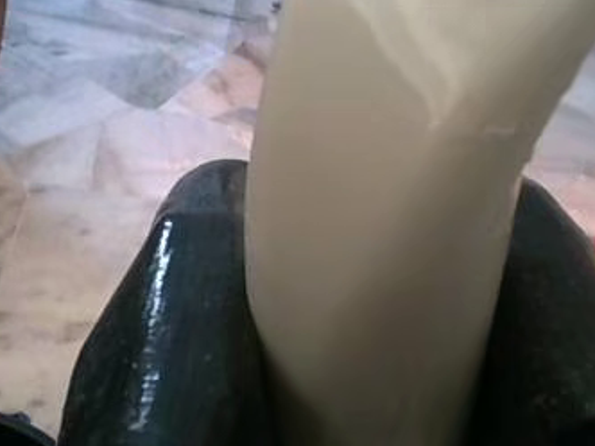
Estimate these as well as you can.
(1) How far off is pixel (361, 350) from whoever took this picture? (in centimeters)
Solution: Relative to the camera, pixel (361, 350) sits at a depth of 6.0 cm.
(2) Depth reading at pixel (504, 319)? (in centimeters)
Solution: Pixel (504, 319) appears at a camera distance of 6.5 cm.
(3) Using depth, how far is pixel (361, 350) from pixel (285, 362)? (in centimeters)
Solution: The estimated distance from pixel (285, 362) to pixel (361, 350) is 0.7 cm.
